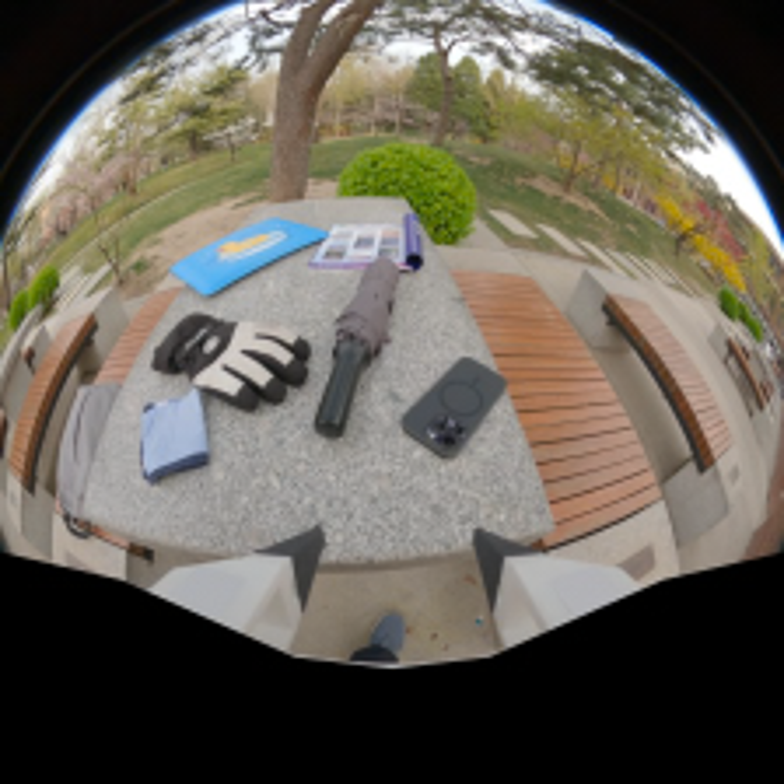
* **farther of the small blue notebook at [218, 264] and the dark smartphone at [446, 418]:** The small blue notebook
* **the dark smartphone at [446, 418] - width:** 6.6 centimetres
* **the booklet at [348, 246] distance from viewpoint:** 62.2 centimetres
